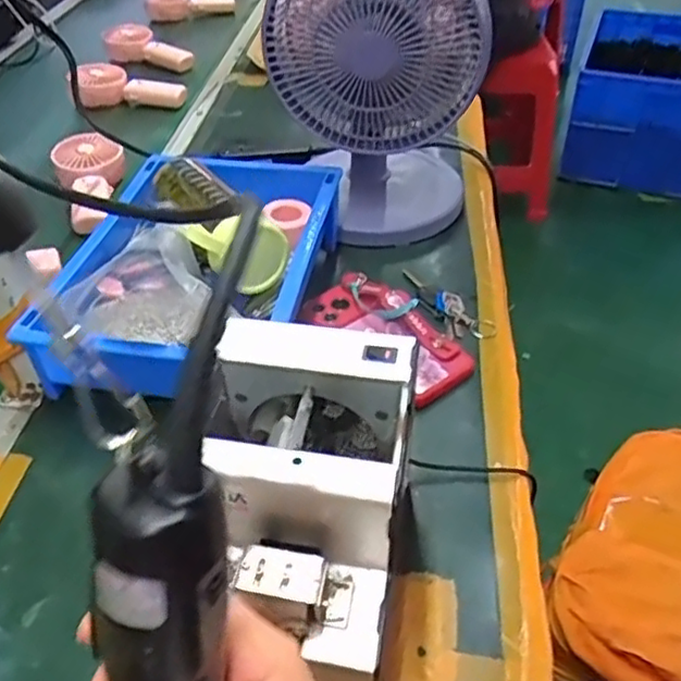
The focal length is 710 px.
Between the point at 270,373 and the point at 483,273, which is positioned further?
the point at 483,273

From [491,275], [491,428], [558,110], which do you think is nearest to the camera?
[491,428]

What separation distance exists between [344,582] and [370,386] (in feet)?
0.36

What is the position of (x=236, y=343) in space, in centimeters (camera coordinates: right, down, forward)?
(-6.4, 0.2, 43.2)

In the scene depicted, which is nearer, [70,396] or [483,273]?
[70,396]

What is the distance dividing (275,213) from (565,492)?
92.6 centimetres

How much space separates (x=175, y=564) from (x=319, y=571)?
7.15 inches

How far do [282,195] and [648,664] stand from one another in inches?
21.51

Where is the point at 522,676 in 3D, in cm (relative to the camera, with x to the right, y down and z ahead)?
(10.9, 20.1, 43.2)

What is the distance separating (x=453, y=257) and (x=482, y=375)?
0.19 metres

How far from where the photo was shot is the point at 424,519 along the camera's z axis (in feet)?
1.67

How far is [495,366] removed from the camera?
60.0 cm

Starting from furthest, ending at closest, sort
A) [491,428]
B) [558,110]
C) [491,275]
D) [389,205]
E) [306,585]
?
[558,110] > [389,205] > [491,275] > [491,428] > [306,585]

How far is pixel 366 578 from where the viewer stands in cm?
38.9

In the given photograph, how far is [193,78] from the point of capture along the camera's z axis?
45.24 inches

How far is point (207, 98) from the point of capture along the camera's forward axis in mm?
1046

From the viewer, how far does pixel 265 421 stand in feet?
1.51

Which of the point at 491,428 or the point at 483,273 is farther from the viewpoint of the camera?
the point at 483,273

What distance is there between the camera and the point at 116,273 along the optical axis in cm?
62.7

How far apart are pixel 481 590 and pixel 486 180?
534 millimetres

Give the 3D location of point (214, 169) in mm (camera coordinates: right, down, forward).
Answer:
(-128, -175, 712)

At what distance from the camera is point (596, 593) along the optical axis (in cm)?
65.4

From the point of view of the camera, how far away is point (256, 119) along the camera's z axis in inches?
41.67
